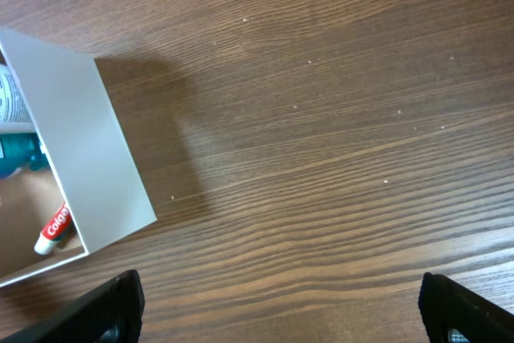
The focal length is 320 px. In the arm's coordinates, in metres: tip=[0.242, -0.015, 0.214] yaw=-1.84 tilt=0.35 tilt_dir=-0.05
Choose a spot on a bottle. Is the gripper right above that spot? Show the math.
Bottle: pixel (3, 112)
Where the gripper would land: (308, 184)
Offset right in the picture: about -0.226 m
Offset up in the picture: about 0.064 m
Picture right, in the arm's axes = (cos(yaw), sin(yaw)) = (cos(-1.84), sin(-1.84)) = (-0.266, -0.964)
Picture up, in the arm's axes = (-sin(yaw), cos(yaw)) = (0.964, -0.266)
Move = offset right * picture right + offset up * picture up = -0.226 * (-0.266, -0.964) + 0.064 * (0.964, -0.266) = (0.122, 0.201) m
New position = tip + move = (0.242, -0.015) + (0.122, 0.201) = (0.364, 0.186) m
Length of the move = sqrt(0.122^2 + 0.201^2) = 0.235 m
Lined up (within 0.02 m)? 0.235 >= 0.02, so no
